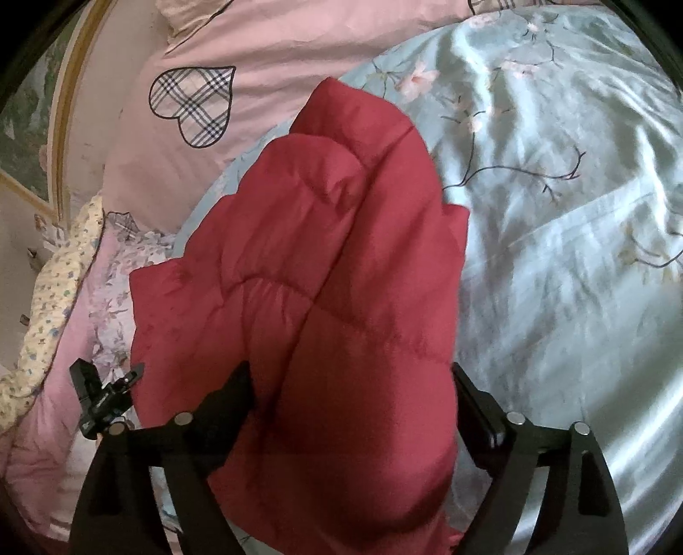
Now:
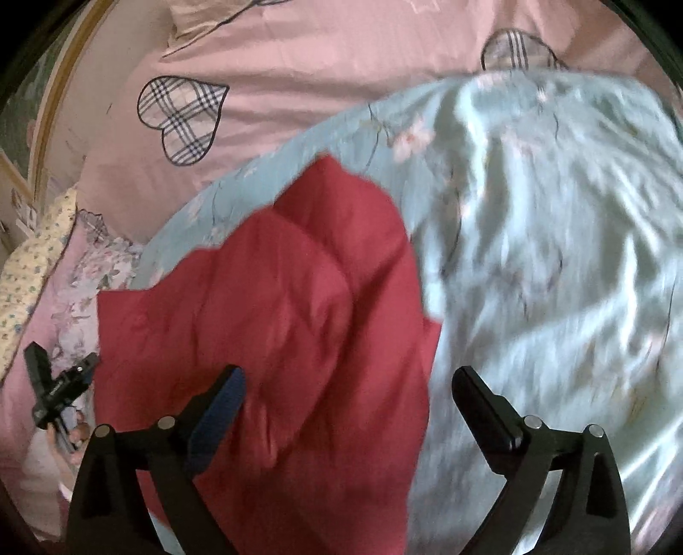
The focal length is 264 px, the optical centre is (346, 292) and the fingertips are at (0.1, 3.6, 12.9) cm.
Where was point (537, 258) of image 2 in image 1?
[554, 152]
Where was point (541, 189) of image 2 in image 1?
[546, 100]
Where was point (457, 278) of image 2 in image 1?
[479, 180]
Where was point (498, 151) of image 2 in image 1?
[500, 77]
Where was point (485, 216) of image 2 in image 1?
[496, 127]
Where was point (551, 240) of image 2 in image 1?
[565, 137]
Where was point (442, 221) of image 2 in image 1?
[456, 139]
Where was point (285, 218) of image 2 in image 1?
[298, 133]
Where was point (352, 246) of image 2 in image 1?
[360, 132]
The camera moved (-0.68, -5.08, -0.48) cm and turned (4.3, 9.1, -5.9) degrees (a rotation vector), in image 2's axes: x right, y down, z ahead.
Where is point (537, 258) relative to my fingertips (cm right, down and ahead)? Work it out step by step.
Same point in image 1: (554, 152)
Lens distortion: too large to triangulate
Estimated depth ≈ 16.3 cm
Right of the camera ≈ 14.7 cm
Down from the camera ≈ -2.7 cm
From the fingertips = (right, down, depth) − fingertips = (14.7, -2.7, 16.3) − (0.1, 3.6, 12.9) = (14.6, -6.3, 3.4) cm
Between the fingers? no
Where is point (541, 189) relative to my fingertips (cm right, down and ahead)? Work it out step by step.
Same point in image 1: (546, 100)
Lens distortion: too large to triangulate
Estimated depth ≈ 18.2 cm
Right of the camera ≈ 18.2 cm
Down from the camera ≈ -9.6 cm
From the fingertips = (right, down, depth) − fingertips = (18.2, -9.6, 18.2) − (0.1, 3.6, 12.9) = (18.1, -13.2, 5.3) cm
Between the fingers? no
